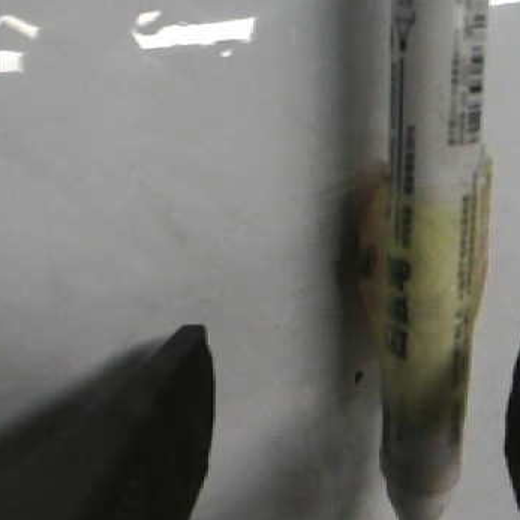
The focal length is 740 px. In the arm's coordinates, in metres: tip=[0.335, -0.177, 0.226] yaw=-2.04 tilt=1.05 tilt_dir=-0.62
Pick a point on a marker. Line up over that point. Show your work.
Marker: at (441, 173)
Spot straight below the gripper: (303, 464)
Error right in the image ≈ 0.006 m
Error up in the image ≈ 0.026 m
Image right, in the arm's axes = (cos(yaw), sin(yaw)) = (cos(-2.04), sin(-2.04)) = (-0.452, -0.892)
Image up, in the arm's axes = (-sin(yaw), cos(yaw)) = (0.892, -0.452)
Move = error right * image right + error up * image up = 0.006 * (-0.452, -0.892) + 0.026 * (0.892, -0.452) = (0.020, -0.017) m
New position = tip + move = (0.335, -0.177) + (0.020, -0.017) = (0.355, -0.194) m
Distance to move = sqrt(0.020^2 + (-0.017)^2) = 0.026 m
Lined up before moving (within 0.02 m)? 0.026 >= 0.02, so no
